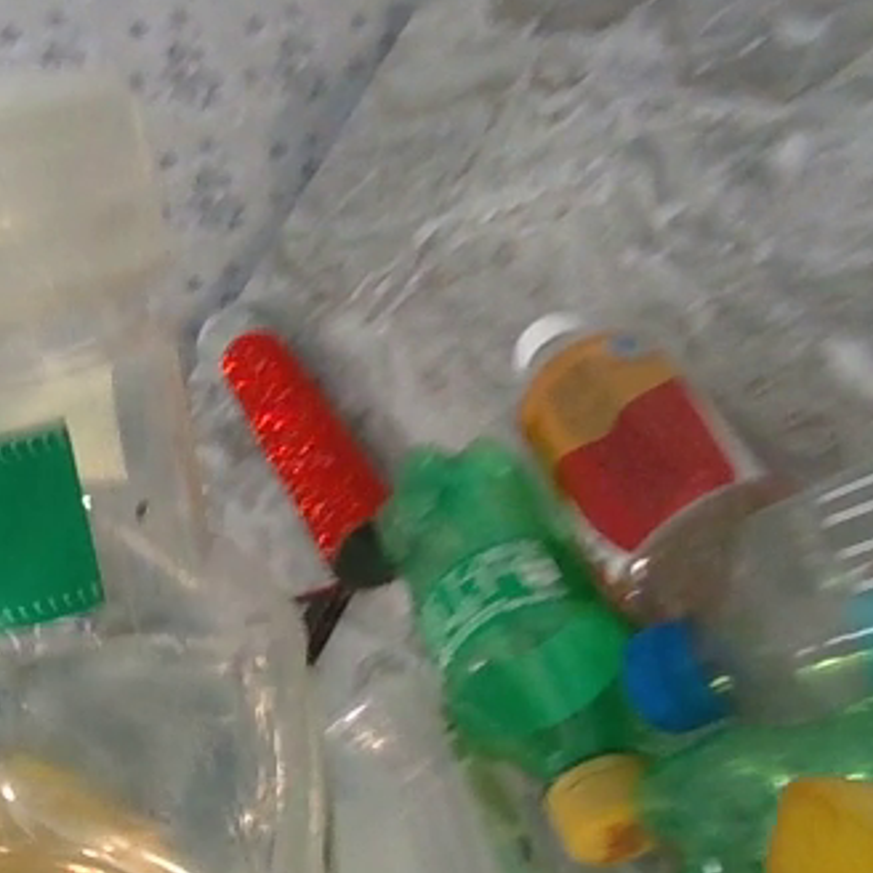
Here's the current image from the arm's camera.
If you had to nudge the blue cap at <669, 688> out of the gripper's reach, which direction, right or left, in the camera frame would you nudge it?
Right
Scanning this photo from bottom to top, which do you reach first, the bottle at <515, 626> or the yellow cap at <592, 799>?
The yellow cap
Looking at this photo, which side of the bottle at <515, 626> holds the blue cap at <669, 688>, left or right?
Right
